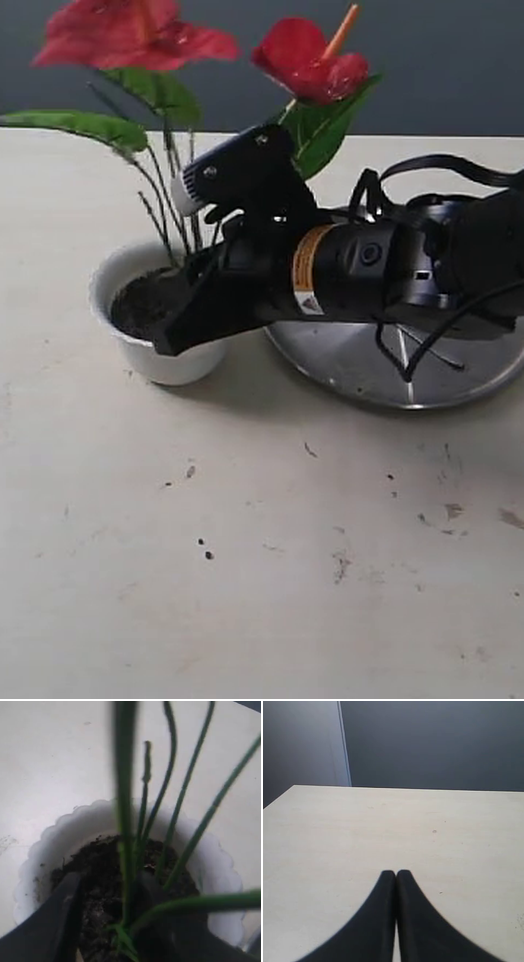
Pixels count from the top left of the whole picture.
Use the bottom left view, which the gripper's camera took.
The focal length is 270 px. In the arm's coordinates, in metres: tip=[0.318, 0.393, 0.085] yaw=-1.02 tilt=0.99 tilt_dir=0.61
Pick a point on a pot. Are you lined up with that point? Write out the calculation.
Pot: at (54, 843)
Going straight down, the gripper lands at: (114, 921)
Gap right in the picture ~ -0.038 m
Gap up in the picture ~ 0.045 m
Picture right, in the arm's axes = (cos(yaw), sin(yaw)) = (cos(-1.02), sin(-1.02)) = (0.523, -0.852)
Picture up, in the arm's axes = (-sin(yaw), cos(yaw)) = (0.852, 0.523)
Move = gap right * picture right + gap up * picture up = -0.038 * (0.523, -0.852) + 0.045 * (0.852, 0.523) = (0.018, 0.056) m
Target = tip + move = (0.318, 0.393) + (0.018, 0.056) = (0.336, 0.449) m
Distance to move = sqrt(0.018**2 + 0.056**2) = 0.059 m
Lined up (within 0.02 m)? 0.059 >= 0.02, so no
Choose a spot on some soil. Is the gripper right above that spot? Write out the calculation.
Soil: at (98, 863)
Going straight down, the gripper lands at: (114, 921)
Gap right in the picture ~ -0.011 m
Gap up in the picture ~ 0.037 m
Picture right, in the arm's axes = (cos(yaw), sin(yaw)) = (cos(-1.02), sin(-1.02)) = (0.523, -0.852)
Picture up, in the arm's axes = (-sin(yaw), cos(yaw)) = (0.852, 0.523)
Move = gap right * picture right + gap up * picture up = -0.011 * (0.523, -0.852) + 0.037 * (0.852, 0.523) = (0.026, 0.029) m
Target = tip + move = (0.318, 0.393) + (0.026, 0.029) = (0.344, 0.422) m
Distance to move = sqrt(0.026**2 + 0.029**2) = 0.039 m
Lined up (within 0.02 m)? 0.039 >= 0.02, so no
